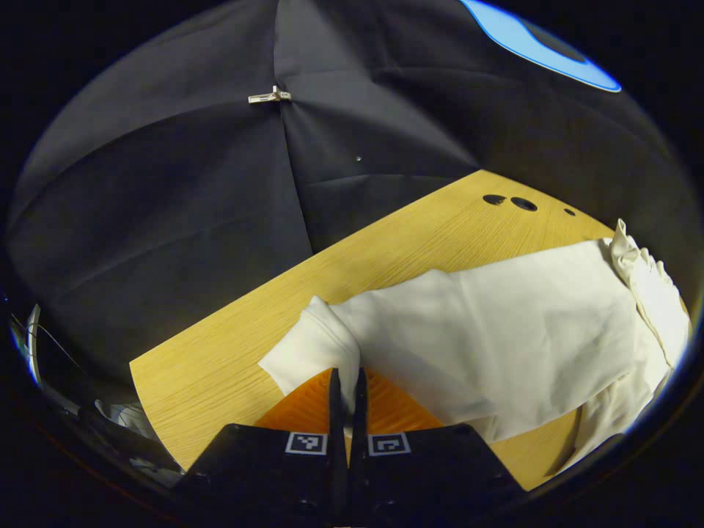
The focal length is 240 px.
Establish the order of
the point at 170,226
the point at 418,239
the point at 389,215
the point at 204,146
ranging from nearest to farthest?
the point at 418,239 < the point at 389,215 < the point at 204,146 < the point at 170,226

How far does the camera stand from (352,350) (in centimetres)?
14.6

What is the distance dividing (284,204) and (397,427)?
575 millimetres

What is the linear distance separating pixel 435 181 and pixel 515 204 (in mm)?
244

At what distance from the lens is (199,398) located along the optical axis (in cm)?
13.1

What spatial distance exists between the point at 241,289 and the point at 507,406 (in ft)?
2.163

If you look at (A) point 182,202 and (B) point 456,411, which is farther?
(A) point 182,202

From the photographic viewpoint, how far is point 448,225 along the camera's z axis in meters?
0.294

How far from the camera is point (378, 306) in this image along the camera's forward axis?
182 millimetres

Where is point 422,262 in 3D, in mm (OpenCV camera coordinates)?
(74, -2, 241)

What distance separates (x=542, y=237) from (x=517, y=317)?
0.629 ft

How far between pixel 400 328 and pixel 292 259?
52.3cm

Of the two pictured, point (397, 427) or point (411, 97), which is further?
point (411, 97)

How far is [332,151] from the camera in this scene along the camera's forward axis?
512 millimetres

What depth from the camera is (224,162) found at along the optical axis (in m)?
0.437

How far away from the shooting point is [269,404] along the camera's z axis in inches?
5.22

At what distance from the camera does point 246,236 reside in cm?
55.1

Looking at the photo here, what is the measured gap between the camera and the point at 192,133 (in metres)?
0.356

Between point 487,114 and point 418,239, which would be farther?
point 487,114

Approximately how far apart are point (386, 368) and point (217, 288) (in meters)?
0.585

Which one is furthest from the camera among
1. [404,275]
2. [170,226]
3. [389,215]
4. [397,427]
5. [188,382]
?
[170,226]

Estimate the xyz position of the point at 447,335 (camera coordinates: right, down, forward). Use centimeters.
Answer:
(7.4, 6.2, 16.2)

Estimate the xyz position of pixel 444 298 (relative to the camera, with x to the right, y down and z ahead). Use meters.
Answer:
(0.079, 0.033, 0.186)
